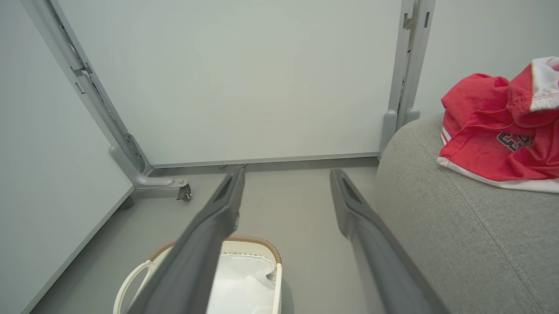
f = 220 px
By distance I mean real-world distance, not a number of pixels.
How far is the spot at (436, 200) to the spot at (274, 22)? 59.1 cm
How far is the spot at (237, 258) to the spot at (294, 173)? 45.9 cm
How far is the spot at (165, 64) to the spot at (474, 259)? 86.6 cm
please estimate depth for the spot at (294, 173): 89.4 cm
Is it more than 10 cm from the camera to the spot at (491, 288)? Yes
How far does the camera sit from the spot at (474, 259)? 22.9 cm
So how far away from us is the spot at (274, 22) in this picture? 58.3 cm
